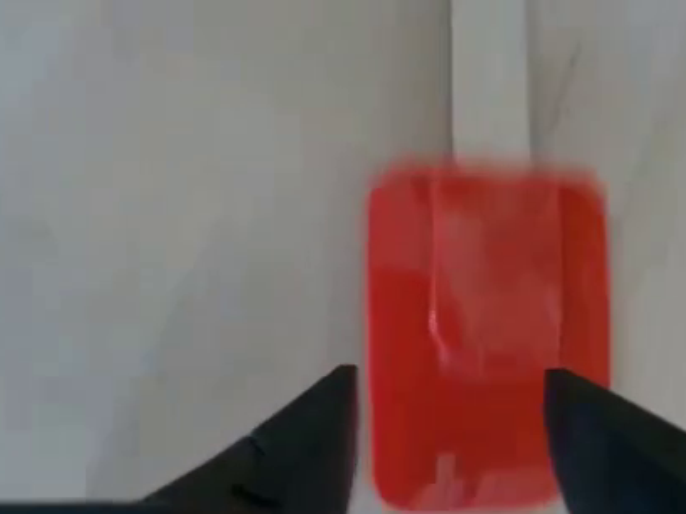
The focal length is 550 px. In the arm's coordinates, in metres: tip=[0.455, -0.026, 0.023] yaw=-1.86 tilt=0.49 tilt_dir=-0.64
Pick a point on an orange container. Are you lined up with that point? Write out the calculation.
Orange container: pixel (488, 296)
Going straight down, the gripper lands at: (450, 391)
Gap right in the image ≈ 0.008 m
Gap up in the image ≈ 0.020 m
Image right, in the arm's axes = (cos(yaw), sin(yaw)) = (cos(-1.86), sin(-1.86)) = (-0.285, -0.958)
Image up, in the arm's axes = (-sin(yaw), cos(yaw)) = (0.958, -0.285)
Move = gap right × image right + gap up × image up = 0.008 × (-0.285, -0.958) + 0.020 × (0.958, -0.285) = (0.017, -0.013) m
Goal = tip + move = (0.455, -0.026) + (0.017, -0.013) = (0.472, -0.039) m
Length of the move = √(0.017² + (-0.013)²) = 0.021 m
Lined up (within 0.02 m)? 0.021 ≥ 0.02, so no
